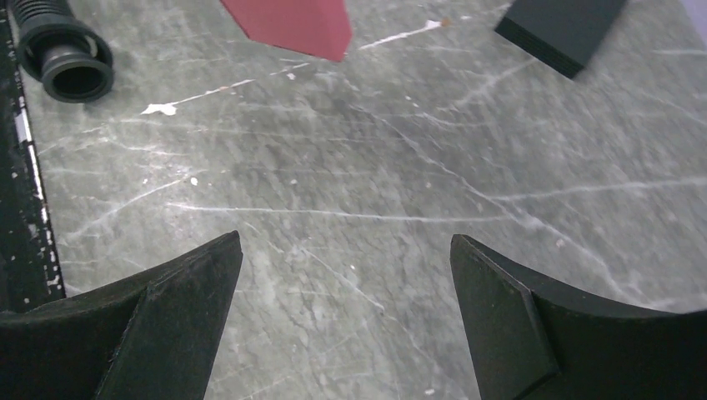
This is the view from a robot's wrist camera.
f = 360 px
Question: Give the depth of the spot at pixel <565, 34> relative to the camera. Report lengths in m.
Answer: 0.367 m.

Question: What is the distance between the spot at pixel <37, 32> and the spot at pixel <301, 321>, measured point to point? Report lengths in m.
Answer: 0.334 m or so.

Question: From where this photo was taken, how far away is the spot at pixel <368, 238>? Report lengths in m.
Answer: Depth: 0.344 m.

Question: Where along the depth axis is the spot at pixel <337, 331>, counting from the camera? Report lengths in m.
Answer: Estimated at 0.327 m.

